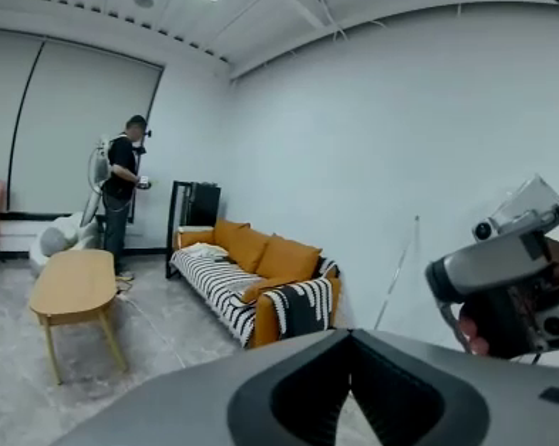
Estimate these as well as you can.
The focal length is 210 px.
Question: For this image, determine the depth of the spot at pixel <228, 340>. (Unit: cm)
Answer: Around 149.8 centimetres.

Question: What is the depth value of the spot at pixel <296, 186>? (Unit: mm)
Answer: Maybe 1946 millimetres.

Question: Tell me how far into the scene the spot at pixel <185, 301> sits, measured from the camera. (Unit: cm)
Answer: Looks like 195.1 centimetres.

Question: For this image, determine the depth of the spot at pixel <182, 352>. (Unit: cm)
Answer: 131.1 centimetres from the camera.

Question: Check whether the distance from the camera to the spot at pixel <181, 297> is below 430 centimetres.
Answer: yes

